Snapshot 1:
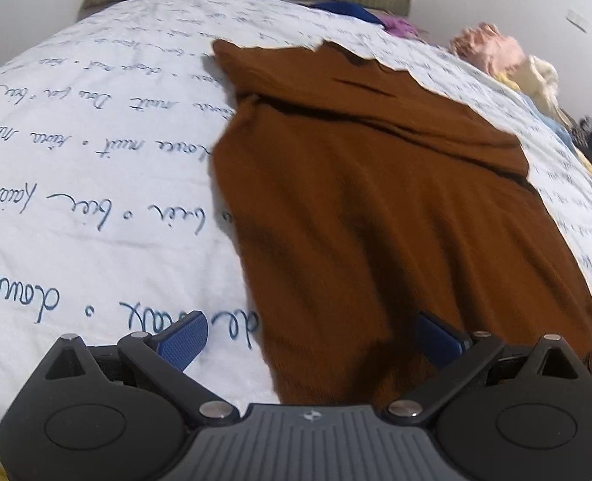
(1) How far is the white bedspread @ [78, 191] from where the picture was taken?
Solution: 6.6 inches
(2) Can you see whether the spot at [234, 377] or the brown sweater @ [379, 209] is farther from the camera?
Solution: the brown sweater @ [379, 209]
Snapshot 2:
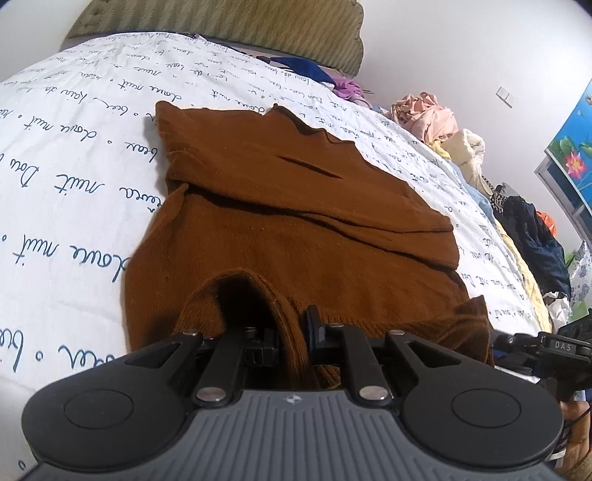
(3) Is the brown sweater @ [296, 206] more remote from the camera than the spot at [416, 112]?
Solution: no
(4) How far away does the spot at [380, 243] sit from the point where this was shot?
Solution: 12.0 inches
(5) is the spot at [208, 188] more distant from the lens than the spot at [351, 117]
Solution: no
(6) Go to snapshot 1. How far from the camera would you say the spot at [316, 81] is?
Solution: 13.4 inches
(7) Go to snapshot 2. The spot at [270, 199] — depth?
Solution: 9.6 inches
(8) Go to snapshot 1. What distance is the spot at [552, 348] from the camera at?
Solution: 2.9 inches
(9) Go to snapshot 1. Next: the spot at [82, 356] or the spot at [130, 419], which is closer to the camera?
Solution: the spot at [130, 419]
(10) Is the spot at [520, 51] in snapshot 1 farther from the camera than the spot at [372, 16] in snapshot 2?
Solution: no
